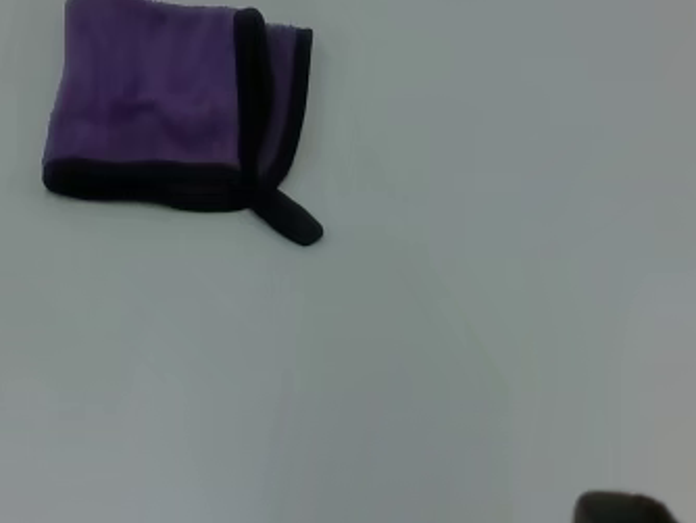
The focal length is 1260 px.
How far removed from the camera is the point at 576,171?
1.947 feet

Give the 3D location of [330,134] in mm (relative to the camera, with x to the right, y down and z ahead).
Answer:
(-8, -60, 593)

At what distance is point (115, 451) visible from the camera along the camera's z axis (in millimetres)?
501

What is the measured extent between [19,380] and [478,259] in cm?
20.4

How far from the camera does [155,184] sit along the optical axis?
0.556 metres

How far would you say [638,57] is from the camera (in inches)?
24.94

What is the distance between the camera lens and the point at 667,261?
573 millimetres

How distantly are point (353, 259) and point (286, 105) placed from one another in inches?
3.24

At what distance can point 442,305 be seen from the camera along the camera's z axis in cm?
55.0

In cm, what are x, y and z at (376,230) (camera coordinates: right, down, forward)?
(1.3, -1.4, 56.7)

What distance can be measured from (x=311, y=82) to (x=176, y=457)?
0.202 meters

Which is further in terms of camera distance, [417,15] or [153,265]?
[417,15]

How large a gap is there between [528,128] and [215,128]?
148 millimetres

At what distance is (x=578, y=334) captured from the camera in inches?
21.60

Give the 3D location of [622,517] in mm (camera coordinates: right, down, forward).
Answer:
(25, 23, 119)

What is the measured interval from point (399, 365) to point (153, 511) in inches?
4.67

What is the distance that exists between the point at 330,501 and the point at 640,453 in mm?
127

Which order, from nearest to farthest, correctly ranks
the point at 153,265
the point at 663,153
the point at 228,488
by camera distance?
the point at 228,488, the point at 153,265, the point at 663,153

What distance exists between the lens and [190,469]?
19.69 inches

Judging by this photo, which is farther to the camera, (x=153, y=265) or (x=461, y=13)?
(x=461, y=13)

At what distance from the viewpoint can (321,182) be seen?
57.8cm

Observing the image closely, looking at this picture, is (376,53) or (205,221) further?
(376,53)

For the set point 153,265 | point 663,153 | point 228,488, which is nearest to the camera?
point 228,488
